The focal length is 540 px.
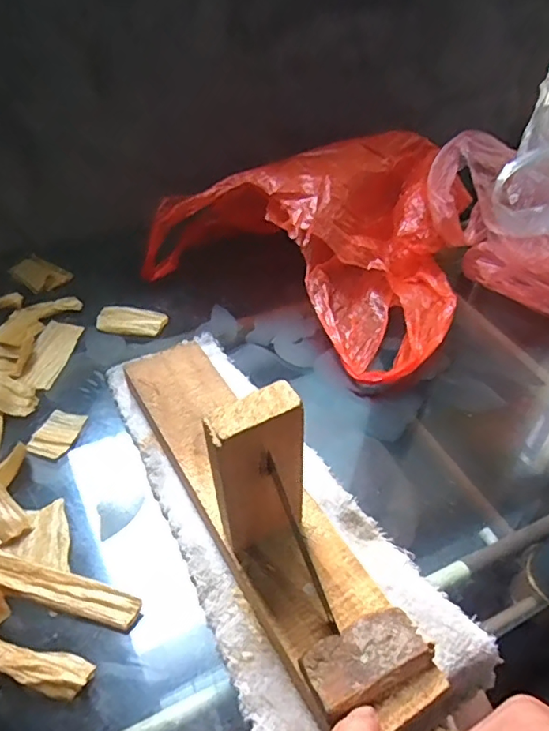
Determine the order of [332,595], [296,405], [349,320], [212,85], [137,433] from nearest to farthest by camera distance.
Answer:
[296,405], [332,595], [137,433], [349,320], [212,85]

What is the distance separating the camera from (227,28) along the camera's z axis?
50.6cm

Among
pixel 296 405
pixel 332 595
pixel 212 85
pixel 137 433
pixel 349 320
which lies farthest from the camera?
pixel 212 85

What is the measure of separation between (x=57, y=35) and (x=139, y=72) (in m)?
0.072

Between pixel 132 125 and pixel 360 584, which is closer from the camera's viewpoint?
pixel 360 584

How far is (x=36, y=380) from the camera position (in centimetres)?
41.5

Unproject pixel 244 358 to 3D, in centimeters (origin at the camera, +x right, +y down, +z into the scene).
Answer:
(-2.5, -0.6, 45.9)

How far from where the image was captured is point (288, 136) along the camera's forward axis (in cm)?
59.2

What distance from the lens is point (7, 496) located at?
1.102 ft

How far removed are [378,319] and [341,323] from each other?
3.2 cm

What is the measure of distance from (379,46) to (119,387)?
1.627 ft

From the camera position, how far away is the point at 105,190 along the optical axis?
1.759 feet

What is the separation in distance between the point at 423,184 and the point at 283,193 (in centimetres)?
14.5

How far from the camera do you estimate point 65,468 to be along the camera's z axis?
14.46 inches

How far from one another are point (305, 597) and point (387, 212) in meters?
0.399

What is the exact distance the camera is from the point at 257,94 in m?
0.558

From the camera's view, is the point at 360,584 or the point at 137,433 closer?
the point at 360,584

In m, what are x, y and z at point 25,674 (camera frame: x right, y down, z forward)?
(-0.120, 0.149, 0.265)

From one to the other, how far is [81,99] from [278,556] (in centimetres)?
43.6

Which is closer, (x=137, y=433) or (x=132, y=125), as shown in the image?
(x=137, y=433)

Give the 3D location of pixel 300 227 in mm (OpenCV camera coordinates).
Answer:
(23, -123, 482)

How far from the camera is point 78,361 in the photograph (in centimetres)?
43.9

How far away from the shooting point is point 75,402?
406mm
